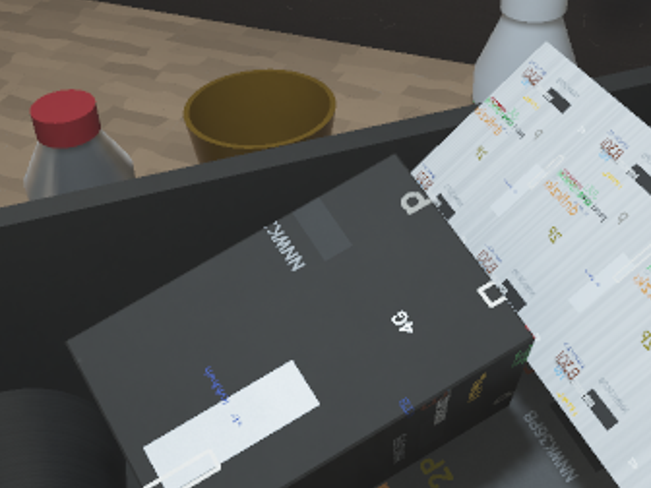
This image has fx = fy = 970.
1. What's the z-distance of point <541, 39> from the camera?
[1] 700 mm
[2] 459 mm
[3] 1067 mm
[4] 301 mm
[2]
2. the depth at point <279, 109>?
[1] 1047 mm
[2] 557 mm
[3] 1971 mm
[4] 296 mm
[2]
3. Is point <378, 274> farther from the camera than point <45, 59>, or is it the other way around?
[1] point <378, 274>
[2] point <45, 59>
[2]
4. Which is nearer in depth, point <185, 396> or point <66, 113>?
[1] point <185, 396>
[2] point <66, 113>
[1]
